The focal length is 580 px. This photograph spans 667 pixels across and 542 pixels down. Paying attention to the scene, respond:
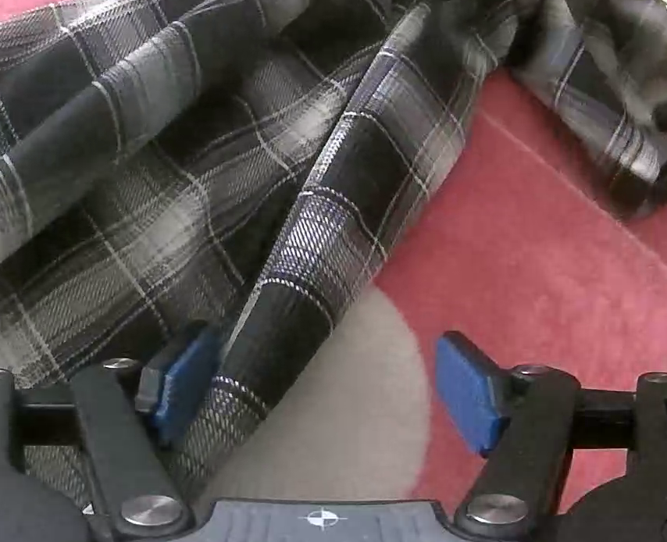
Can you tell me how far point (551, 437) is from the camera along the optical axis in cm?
7.6

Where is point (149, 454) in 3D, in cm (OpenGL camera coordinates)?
(-2.4, -2.5, -7.3)

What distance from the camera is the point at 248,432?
132 mm

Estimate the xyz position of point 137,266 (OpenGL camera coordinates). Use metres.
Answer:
(-0.050, 0.000, -0.145)

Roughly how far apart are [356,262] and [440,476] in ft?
0.209

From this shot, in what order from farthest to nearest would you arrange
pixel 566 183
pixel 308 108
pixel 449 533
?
pixel 566 183 > pixel 308 108 > pixel 449 533

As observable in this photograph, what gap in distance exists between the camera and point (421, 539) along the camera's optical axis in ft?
0.192

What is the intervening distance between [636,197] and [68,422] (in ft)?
0.741

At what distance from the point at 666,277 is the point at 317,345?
166mm

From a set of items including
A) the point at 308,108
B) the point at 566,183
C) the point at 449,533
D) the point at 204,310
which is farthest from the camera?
the point at 566,183

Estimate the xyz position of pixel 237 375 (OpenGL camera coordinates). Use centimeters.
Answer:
(-2.2, -2.4, -13.1)

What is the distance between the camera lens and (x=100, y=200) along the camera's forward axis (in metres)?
0.146

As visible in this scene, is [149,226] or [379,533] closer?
[379,533]

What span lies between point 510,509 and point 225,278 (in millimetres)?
108

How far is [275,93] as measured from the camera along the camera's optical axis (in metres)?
0.181

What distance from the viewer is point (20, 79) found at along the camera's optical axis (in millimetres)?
138

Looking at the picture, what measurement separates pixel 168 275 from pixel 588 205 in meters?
0.169

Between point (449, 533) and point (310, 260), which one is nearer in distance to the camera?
point (449, 533)

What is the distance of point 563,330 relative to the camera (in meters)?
0.191

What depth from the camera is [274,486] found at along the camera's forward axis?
0.138 metres

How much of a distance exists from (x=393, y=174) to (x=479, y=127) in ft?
0.228

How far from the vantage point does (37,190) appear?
0.125 meters
